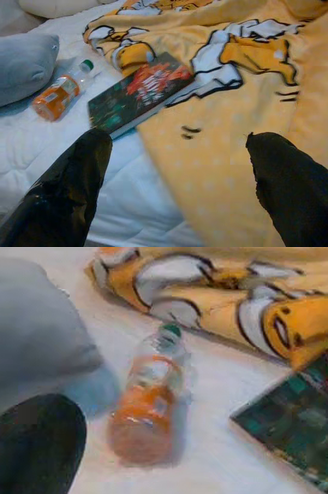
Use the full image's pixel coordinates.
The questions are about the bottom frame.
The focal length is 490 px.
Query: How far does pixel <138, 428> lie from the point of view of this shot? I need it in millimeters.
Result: 403 mm
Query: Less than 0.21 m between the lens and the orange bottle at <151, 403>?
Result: no
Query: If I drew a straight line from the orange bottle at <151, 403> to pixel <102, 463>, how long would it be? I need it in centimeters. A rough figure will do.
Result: 7 cm
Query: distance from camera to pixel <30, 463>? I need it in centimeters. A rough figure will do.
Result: 8 cm
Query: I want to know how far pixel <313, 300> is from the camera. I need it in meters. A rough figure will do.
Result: 0.49 m
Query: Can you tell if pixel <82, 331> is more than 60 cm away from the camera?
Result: no
